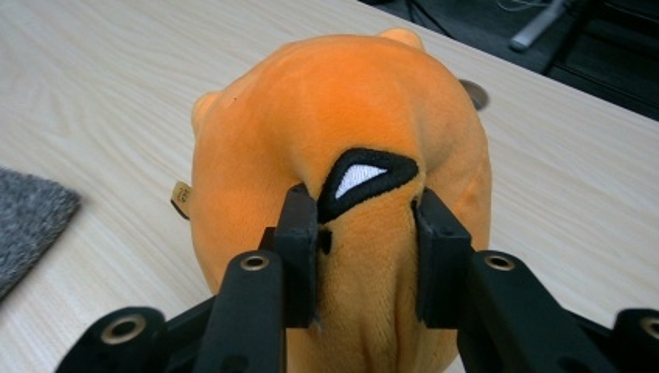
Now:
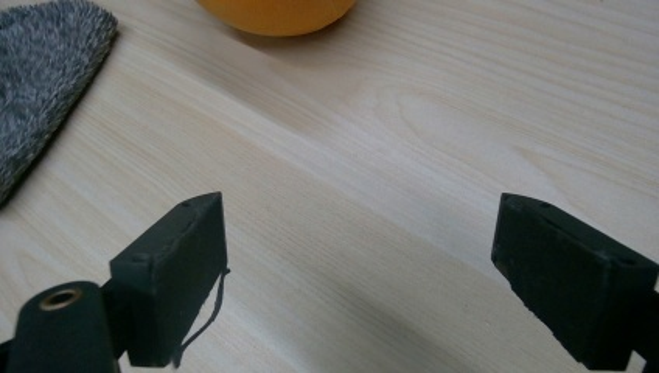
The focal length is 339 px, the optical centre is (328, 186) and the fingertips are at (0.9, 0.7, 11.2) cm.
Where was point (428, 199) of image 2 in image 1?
out of view
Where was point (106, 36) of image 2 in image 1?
[64, 216]
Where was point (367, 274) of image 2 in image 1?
out of view
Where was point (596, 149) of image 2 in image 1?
out of view
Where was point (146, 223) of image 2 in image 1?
out of view
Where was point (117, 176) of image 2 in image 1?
out of view
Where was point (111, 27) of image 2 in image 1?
[71, 205]
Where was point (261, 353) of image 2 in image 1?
out of view
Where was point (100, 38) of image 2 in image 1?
[56, 219]
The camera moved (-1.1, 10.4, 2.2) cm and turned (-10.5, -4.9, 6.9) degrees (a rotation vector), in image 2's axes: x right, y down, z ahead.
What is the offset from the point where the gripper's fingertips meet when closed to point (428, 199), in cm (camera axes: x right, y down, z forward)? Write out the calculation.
Match in image 1: out of view, so can't triangulate
Depth by eye ≈ 17.1 cm
Right of the camera = (x - centre x) * depth / focal length = (428 - 328) * 17.1 / 339 = 5.0 cm
Down from the camera = (y - centre y) * depth / focal length = (199 - 186) * 17.1 / 339 = 0.7 cm
Offset = (right, down, depth) - fingertips = (5.0, 0.7, 17.1) - (0.9, 0.7, 11.2) = (4.1, 0.0, 5.9) cm
Between the fingers? no
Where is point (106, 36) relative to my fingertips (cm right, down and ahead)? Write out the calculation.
Match in image 1: (64, 216)
Lens distortion: small
Without the rotation = (64, 216) rotated by (10.5, 4.9, -6.9) degrees = (111, 182)
Parallax in y = 182 - 36 = 146 px
Pixels from centre = 182 - 186 = -4 px
Depth = (focal length * move down - pixels from centre * move ahead) / parallax = (339 * 10.4 - (-4) * 2.2) / 146 = (3525.6 - (-8.8)) / 146 = 3534.4 / 146 = 24.2 cm
Right of the camera ≈ -16.1 cm
Down from the camera ≈ -10.8 cm
Offset = (right, down, depth) - fingertips = (-16.1, -10.8, 24.2) - (0.9, 0.7, 11.2) = (-17.0, -11.5, 13.0) cm
Between the fingers? no
